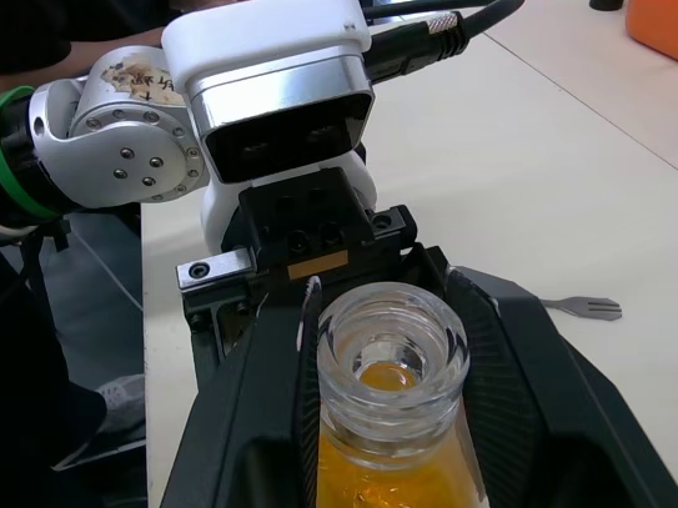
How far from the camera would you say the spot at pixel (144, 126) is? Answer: 18.9 centimetres
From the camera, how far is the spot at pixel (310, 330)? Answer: 7.8 centimetres
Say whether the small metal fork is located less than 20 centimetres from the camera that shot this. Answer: Nope
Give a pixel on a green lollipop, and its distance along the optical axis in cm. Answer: The camera can't see the green lollipop from here.
